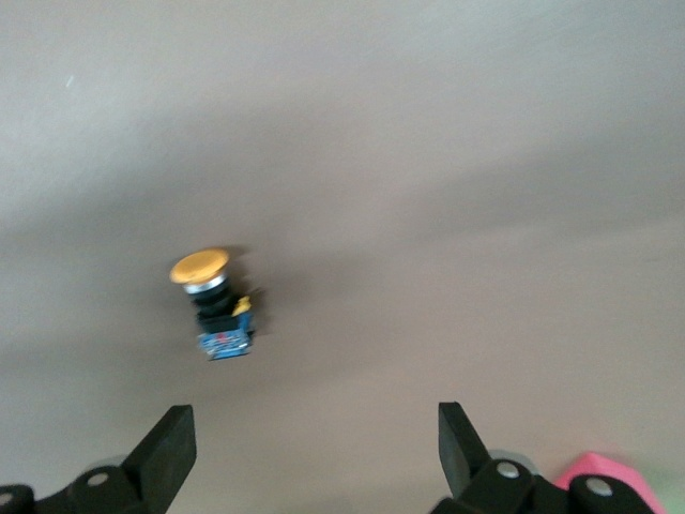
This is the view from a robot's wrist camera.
Prompt: lateral delta fingertips to the button at (214, 305)
In inches, please. Tell me briefly.
Response: Approximately 3.2 in left.

Prompt: Still short of the button at (214, 305) after the jaws advance 10 in straight ahead? (Y/N)
Response: N

